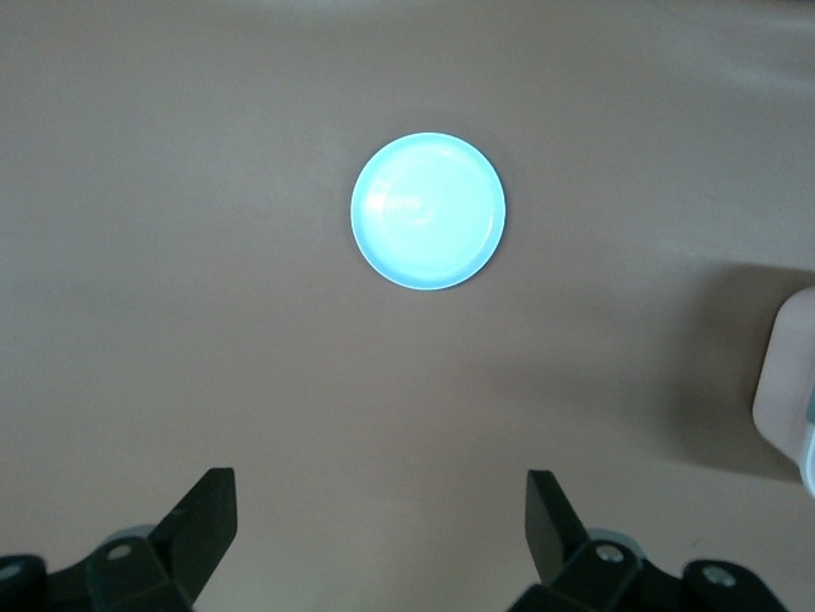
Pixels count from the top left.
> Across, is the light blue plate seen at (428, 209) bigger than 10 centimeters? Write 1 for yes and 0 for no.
1
